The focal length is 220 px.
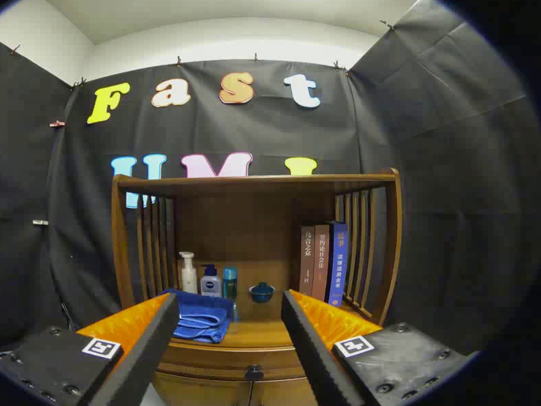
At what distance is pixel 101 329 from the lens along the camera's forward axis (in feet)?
0.218

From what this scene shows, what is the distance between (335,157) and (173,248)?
0.985 metres

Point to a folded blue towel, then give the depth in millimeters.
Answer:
(201, 319), 401 millimeters

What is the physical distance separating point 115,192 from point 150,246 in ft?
0.714

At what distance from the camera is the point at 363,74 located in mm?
1266

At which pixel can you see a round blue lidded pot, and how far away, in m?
[262,293], 0.595 m

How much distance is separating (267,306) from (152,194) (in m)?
0.476

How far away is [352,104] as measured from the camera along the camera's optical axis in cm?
130.0

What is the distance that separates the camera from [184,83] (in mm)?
1179

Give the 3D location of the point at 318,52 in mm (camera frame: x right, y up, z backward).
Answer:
(483, 1419, -1434)

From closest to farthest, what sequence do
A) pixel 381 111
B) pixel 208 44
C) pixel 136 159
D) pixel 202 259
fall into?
pixel 202 259 → pixel 136 159 → pixel 381 111 → pixel 208 44

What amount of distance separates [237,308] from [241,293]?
0.115 meters

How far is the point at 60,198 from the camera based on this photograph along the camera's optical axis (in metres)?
0.857

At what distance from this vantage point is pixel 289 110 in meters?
1.229

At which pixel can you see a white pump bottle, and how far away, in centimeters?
(187, 274), 56.7 centimeters

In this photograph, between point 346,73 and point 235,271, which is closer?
point 235,271

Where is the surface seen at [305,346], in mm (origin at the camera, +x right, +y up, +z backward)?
(21, -79, -86)

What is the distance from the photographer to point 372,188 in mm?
511

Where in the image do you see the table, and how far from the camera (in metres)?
[260,336], 0.409 metres

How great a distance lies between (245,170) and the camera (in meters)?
1.110

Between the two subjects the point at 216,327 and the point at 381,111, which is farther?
the point at 381,111
